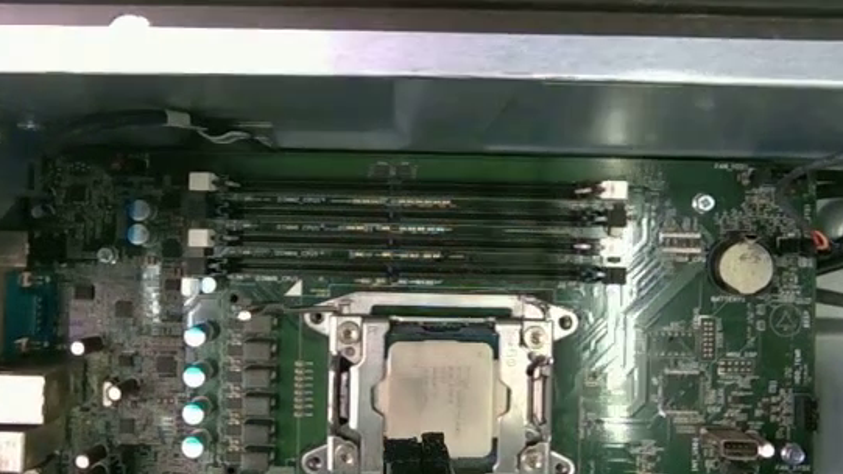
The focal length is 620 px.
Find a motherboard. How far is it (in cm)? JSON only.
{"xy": [256, 315], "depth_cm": 23.0}
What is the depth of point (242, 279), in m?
0.237
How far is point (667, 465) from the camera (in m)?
0.234
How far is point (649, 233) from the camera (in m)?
0.235
